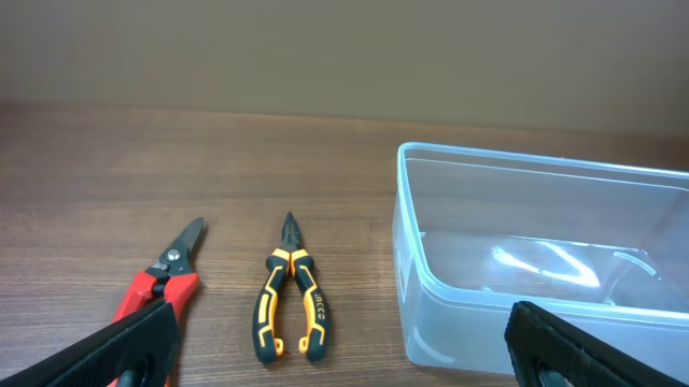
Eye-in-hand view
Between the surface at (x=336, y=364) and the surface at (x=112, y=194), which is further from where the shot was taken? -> The surface at (x=112, y=194).
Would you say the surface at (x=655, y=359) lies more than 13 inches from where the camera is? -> Nope.
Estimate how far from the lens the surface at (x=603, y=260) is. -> 14.8 inches.
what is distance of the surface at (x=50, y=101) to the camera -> 22.1 inches.
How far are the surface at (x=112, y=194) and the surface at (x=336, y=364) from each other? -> 12.3 inches.
